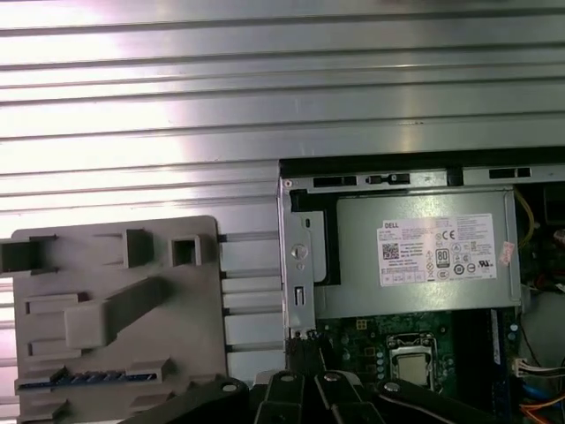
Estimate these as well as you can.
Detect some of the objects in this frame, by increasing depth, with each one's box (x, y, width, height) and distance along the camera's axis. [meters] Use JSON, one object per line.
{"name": "gray plastic tray", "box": [0, 216, 227, 207], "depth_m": 0.247}
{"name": "green motherboard", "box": [317, 312, 139, 86], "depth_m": 0.363}

